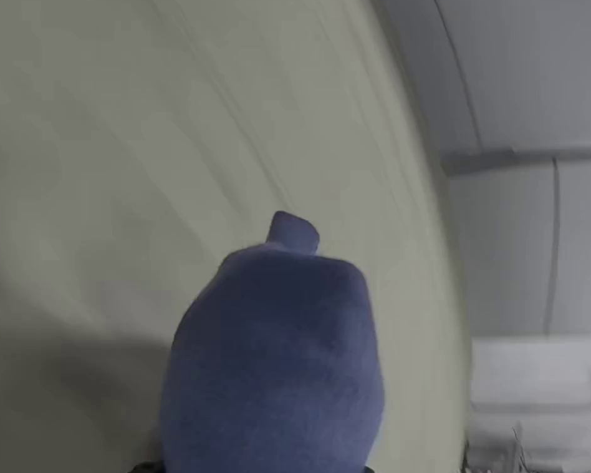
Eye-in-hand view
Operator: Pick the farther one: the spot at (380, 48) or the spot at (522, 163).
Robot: spot at (522, 163)
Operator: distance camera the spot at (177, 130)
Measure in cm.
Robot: 14.2
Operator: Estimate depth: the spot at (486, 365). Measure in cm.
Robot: 235.9
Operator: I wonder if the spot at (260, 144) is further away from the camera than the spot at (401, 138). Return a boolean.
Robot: False
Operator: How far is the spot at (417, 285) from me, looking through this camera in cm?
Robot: 48.6
